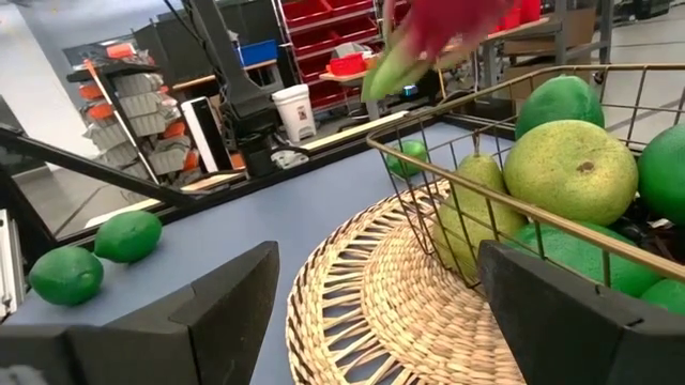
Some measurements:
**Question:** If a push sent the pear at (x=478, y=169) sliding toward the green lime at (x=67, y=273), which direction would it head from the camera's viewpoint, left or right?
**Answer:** Left

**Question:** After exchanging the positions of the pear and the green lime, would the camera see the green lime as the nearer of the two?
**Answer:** Yes

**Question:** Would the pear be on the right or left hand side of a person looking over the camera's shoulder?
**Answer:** Right

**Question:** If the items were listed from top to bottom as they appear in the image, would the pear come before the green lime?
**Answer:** Yes

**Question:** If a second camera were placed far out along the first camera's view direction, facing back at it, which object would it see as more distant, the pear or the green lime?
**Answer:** The pear

